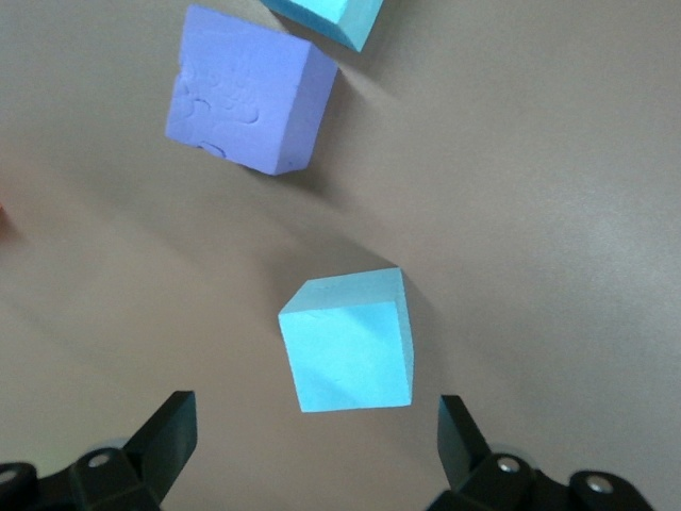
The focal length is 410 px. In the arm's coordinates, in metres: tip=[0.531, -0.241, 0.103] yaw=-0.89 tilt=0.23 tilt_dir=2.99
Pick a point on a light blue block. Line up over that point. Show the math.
Light blue block: at (346, 330)
Going straight down, the gripper lands at: (340, 358)
Gap right in the image ≈ 0.004 m
Gap up in the image ≈ 0.016 m
Image right, in the arm's axes = (cos(yaw), sin(yaw)) = (cos(-0.89), sin(-0.89)) = (0.629, -0.777)
Image up, in the arm's axes = (-sin(yaw), cos(yaw)) = (0.777, 0.629)
Move = gap right * image right + gap up * image up = 0.004 * (0.629, -0.777) + 0.016 * (0.777, 0.629) = (0.015, 0.007) m
Goal = tip + move = (0.531, -0.241) + (0.015, 0.007) = (0.546, -0.234) m
Distance to move = sqrt(0.015^2 + 0.007^2) = 0.017 m
Already lined up (within 0.02 m)? 0.017 < 0.02, so yes
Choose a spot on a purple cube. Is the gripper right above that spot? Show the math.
Purple cube: at (253, 84)
Going straight down, the gripper lands at: (340, 358)
Gap right in the image ≈ -0.035 m
Gap up in the image ≈ 0.133 m
Image right, in the arm's axes = (cos(yaw), sin(yaw)) = (cos(-0.89), sin(-0.89)) = (0.629, -0.777)
Image up, in the arm's axes = (-sin(yaw), cos(yaw)) = (0.777, 0.629)
Move = gap right * image right + gap up * image up = -0.035 * (0.629, -0.777) + 0.133 * (0.777, 0.629) = (0.081, 0.111) m
Goal = tip + move = (0.531, -0.241) + (0.081, 0.111) = (0.612, -0.130) m
Distance to move = sqrt(0.081^2 + 0.111^2) = 0.137 m
Lined up (within 0.02 m)? 0.137 >= 0.02, so no
